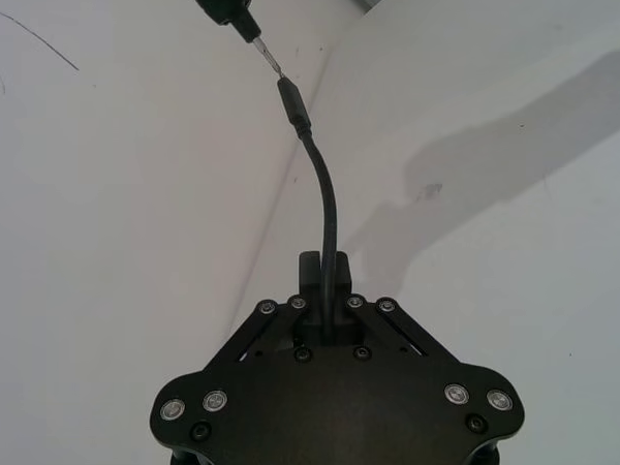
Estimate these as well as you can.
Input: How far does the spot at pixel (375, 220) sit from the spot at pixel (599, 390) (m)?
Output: ~0.27 meters
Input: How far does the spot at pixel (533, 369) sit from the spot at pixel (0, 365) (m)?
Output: ~0.45 meters
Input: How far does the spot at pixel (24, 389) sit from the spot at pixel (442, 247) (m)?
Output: ~0.42 meters
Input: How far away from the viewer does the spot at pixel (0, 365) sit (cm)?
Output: ~38 centimeters
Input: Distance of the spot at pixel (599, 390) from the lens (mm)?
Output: ~212 millimeters
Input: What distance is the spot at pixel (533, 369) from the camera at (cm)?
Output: ~24 centimeters
